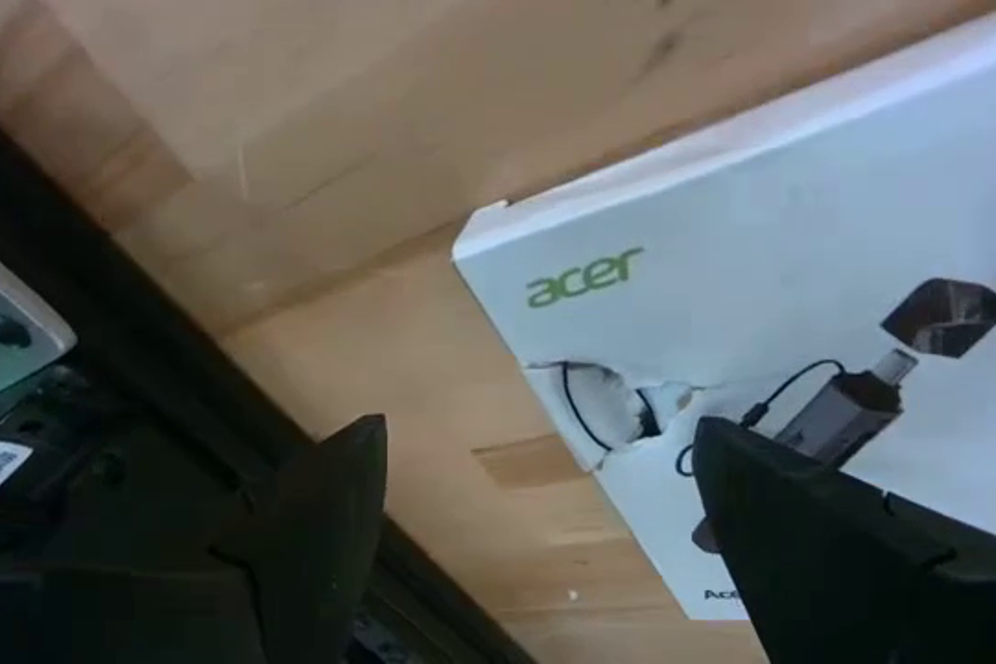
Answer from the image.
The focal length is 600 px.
Operator: What lateral offset separates the white card seen at (781, 316) from the gripper's fingertips?
(A) 3.7 cm left
(B) 3.7 cm right
Robot: B
